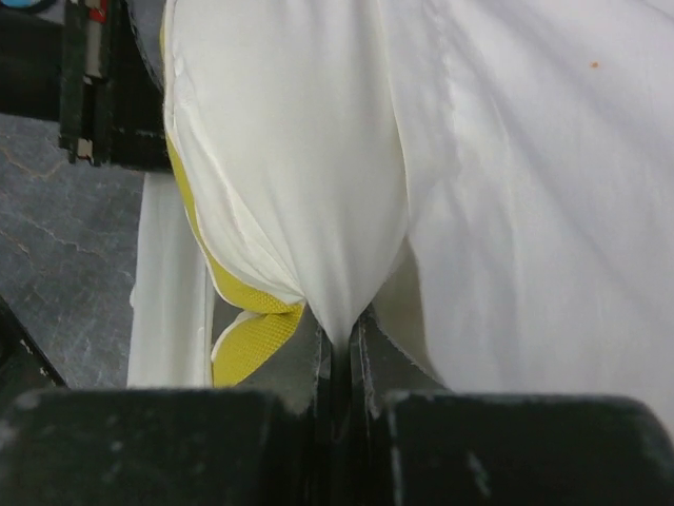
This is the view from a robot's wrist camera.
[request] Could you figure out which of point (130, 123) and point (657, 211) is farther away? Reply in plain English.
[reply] Between point (130, 123) and point (657, 211), the one lying at greater depth is point (130, 123).
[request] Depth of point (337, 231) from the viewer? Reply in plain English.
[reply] Relative to the camera, point (337, 231) sits at a depth of 13.0 cm.
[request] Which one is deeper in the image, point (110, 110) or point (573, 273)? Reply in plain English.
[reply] When point (573, 273) and point (110, 110) are compared by camera distance, the farther is point (110, 110).
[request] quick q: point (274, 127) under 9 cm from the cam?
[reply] nope
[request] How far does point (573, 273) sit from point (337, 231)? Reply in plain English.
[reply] Between point (337, 231) and point (573, 273), the distance is 11.5 cm.
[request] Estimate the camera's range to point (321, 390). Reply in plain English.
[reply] Along the camera's viewing axis, point (321, 390) is 7.4 cm out.
